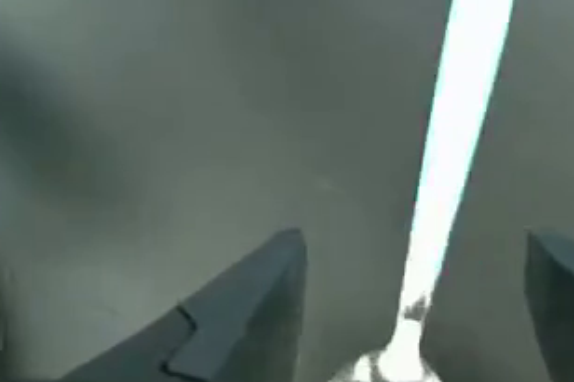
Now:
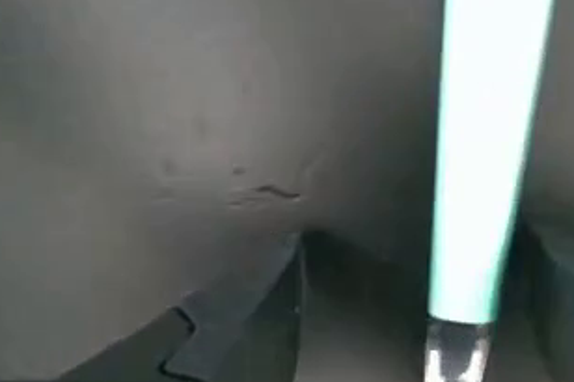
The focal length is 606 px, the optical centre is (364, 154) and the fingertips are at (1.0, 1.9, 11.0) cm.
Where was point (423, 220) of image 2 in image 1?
[409, 212]
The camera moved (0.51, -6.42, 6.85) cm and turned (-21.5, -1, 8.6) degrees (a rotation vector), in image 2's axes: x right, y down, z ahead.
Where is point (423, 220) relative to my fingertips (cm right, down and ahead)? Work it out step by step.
In image 1: (409, 212)
Lens distortion: small
Corrected for the turn = (409, 212) rotated by (21.5, 1, -8.6) degrees = (412, -28)
Parallax in y = -28 − 220 = -248 px
Pixels from centre = -28 − 154 = -182 px
Depth = (focal length × move down − pixels from centre × move ahead) ÷ parallax = (606 × (-6.42) − (-182) × 6.85) ÷ (-248) = (-3890.52 − (-1246.7)) ÷ (-248) = -2643.82 ÷ (-248) = 10.7 cm
Right of the camera = (x − centre x) × depth ÷ focal length = (423 − 364) × 10.7 ÷ 606 = 1.0 cm
Down from the camera = (y − centre y) × depth ÷ focal length = (220 − 154) × 10.7 ÷ 606 = 1.2 cm
From the fingertips = (right, down, depth) − fingertips = (1.0, 1.2, 10.7) − (1.0, 1.9, 11.0) = (0.0, -0.7, -0.3) cm
Would the fingertips close on that exact spot? yes
